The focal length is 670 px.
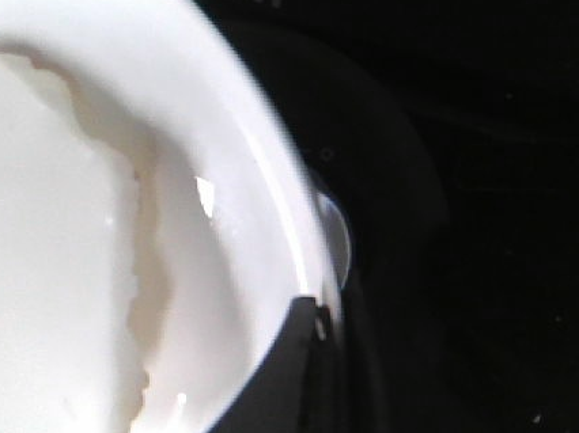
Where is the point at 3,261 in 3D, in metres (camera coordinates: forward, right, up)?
(0.141, -0.058, -0.009)

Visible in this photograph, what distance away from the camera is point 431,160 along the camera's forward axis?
0.17 meters

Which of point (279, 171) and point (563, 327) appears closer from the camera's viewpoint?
point (279, 171)

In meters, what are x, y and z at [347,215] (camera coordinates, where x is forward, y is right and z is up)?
(0.168, 0.015, 0.000)

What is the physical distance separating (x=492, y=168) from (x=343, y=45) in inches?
1.92

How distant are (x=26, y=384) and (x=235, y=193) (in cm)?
5.9

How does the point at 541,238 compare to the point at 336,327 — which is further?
the point at 541,238

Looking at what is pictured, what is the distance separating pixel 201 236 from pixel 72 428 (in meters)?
0.04

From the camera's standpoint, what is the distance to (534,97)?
0.517 feet

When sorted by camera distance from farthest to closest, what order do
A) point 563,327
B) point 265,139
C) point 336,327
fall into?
point 563,327 → point 265,139 → point 336,327

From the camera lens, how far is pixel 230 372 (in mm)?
132

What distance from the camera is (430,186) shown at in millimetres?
166

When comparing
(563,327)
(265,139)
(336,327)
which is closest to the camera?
(336,327)

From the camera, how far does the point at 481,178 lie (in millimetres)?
163

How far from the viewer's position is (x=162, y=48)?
0.12m

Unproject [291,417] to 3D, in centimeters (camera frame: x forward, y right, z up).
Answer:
(7.5, 0.0, -2.2)

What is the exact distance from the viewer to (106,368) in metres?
0.14

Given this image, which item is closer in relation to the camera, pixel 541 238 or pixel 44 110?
pixel 44 110

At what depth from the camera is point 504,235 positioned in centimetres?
16.3

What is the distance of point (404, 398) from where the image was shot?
0.08 meters

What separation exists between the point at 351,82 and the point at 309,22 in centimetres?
1.9

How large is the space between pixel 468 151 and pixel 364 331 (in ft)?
0.29

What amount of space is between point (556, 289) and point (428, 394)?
0.311ft
